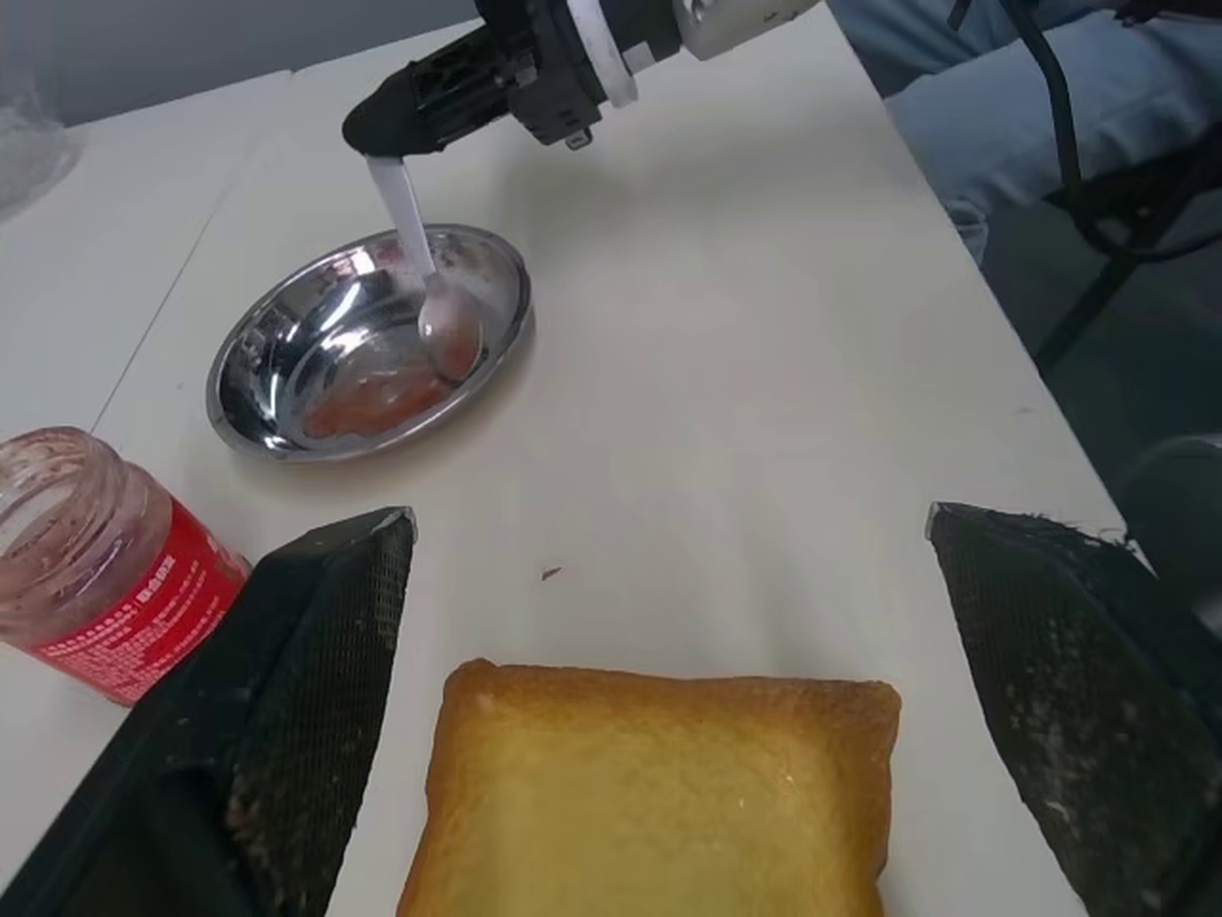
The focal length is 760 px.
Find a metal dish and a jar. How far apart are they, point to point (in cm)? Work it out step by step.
Metal dish: at (350, 362), depth ≈ 33.6 cm
Jar: at (117, 583), depth ≈ 20.1 cm
Gap across the image ≈ 7.9 cm
Depth gap = 33.6 − 20.1 = 13.5 cm
Total distance = √(gap across the image² + depth gap²) = √(7.9² + 13.5²) = 15.6 cm
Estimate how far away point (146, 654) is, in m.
0.216
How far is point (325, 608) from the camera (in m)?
0.071
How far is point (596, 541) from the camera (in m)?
0.258
